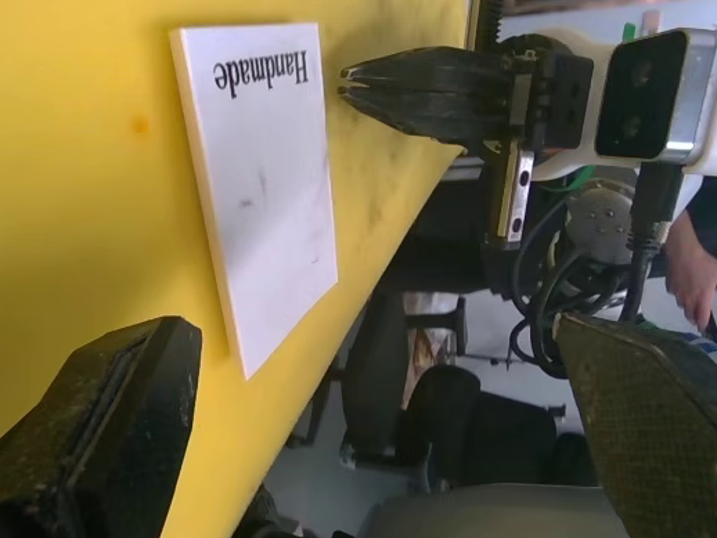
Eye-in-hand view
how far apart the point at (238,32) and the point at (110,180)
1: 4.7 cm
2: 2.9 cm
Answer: 1
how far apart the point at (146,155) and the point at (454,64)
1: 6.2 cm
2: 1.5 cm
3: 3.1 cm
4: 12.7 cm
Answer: 4
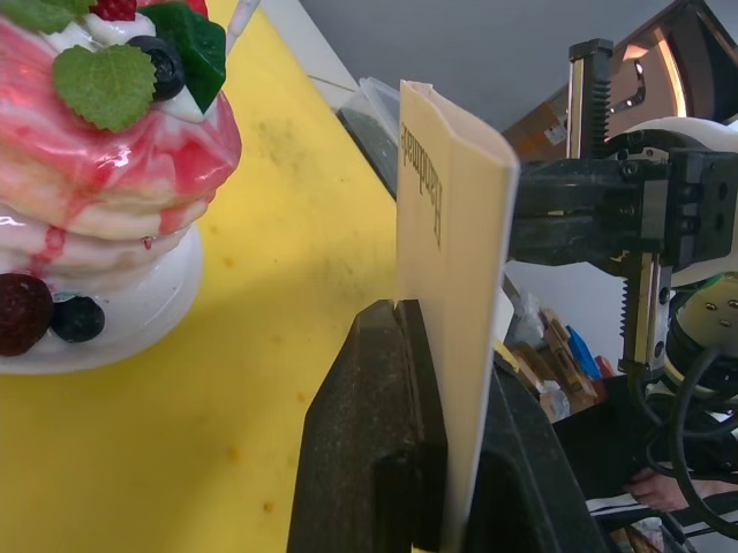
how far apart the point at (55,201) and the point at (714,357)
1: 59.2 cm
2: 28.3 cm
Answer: 2
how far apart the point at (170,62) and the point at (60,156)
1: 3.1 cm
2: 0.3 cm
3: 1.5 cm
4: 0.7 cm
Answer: 1
